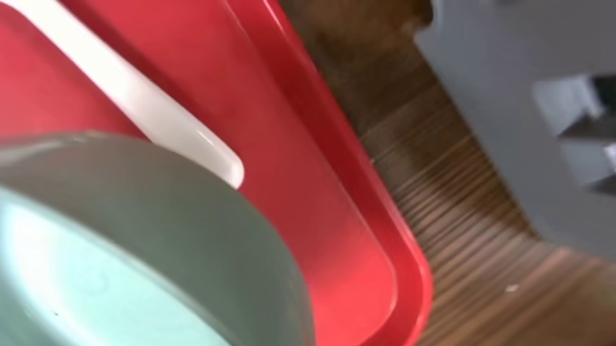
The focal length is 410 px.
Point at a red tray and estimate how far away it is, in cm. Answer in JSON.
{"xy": [0, 88], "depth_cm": 16.0}
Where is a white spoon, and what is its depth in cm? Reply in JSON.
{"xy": [171, 127], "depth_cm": 17.4}
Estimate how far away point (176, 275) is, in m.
0.067
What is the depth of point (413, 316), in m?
0.229
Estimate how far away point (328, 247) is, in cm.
21.5
